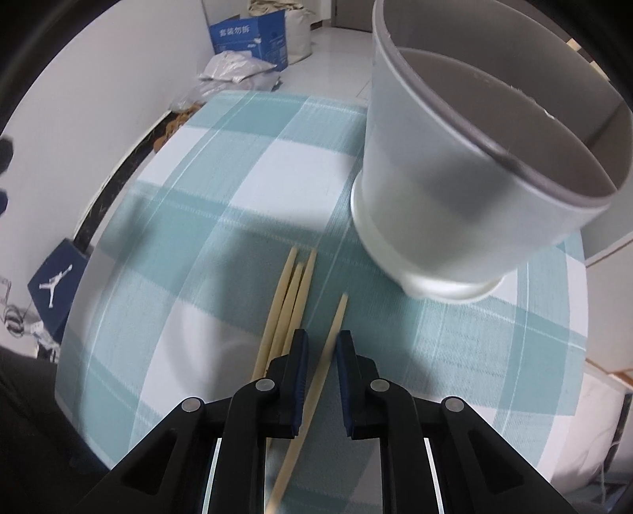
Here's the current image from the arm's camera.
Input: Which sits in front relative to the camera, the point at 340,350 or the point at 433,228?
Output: the point at 433,228
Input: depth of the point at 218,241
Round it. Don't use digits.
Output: fifteen centimetres
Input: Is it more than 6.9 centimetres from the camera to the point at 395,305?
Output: yes
